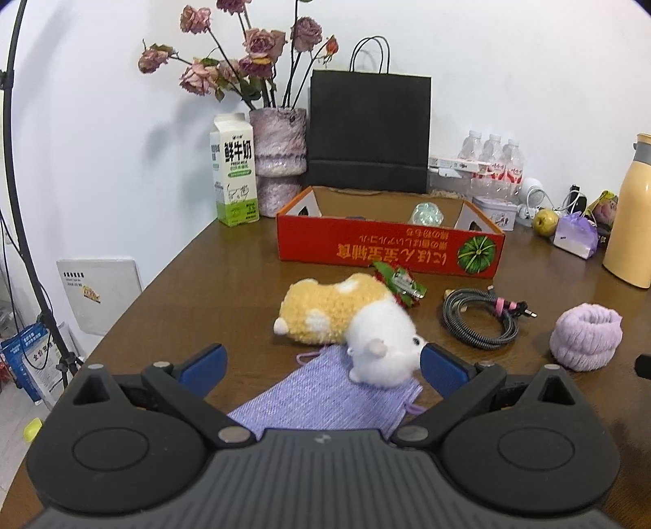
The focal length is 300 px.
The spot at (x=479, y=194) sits 68 cm from the camera.
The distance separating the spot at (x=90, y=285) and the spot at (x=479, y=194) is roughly 129 cm.
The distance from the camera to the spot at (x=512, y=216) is 62 cm.
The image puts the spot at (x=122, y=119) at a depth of 64 cm.
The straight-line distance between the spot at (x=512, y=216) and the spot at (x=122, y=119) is 107 cm.
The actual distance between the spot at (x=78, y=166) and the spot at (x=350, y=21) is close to 91 cm.
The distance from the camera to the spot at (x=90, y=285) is 87 cm.
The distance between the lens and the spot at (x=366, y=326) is 23 cm.
